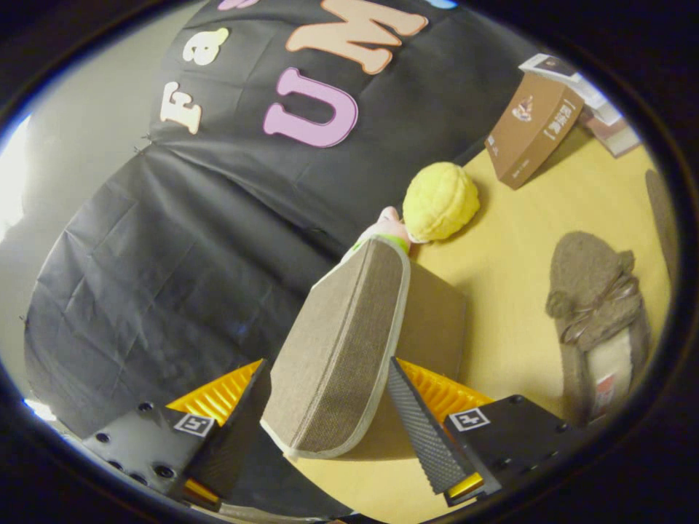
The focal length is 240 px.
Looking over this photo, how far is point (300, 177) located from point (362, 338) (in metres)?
0.822

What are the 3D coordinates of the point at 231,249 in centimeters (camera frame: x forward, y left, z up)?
(85.6, 46.2, 5.8)

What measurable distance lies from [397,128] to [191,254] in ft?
2.954

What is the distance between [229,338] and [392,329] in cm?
75.3

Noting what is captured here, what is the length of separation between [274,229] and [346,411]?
2.828 ft

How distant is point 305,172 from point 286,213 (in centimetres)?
21.1

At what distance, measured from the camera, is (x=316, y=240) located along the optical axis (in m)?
0.956

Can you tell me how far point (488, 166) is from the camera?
40.5 centimetres

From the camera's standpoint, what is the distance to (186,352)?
0.665 metres

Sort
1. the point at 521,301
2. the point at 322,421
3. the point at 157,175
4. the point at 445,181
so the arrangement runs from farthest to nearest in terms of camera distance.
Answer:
the point at 157,175 > the point at 445,181 > the point at 521,301 > the point at 322,421

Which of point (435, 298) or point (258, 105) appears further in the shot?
point (258, 105)

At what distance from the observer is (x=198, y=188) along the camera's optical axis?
0.891 metres

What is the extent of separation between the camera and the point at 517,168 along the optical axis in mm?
276

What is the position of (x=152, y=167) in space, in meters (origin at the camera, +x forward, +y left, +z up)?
(0.861, 1.048, 0.617)

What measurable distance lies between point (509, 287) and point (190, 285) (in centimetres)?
95.8

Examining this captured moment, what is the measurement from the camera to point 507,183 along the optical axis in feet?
1.011

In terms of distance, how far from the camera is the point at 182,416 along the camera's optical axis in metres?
0.055

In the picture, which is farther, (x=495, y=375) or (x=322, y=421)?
(x=495, y=375)

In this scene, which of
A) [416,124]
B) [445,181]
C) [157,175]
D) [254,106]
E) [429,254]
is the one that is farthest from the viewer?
[157,175]

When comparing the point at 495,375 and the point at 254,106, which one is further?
the point at 254,106

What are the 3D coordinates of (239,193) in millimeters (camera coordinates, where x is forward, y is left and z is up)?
(912, 467, 342)

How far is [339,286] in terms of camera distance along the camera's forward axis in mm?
276

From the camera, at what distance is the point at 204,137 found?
31.57 inches
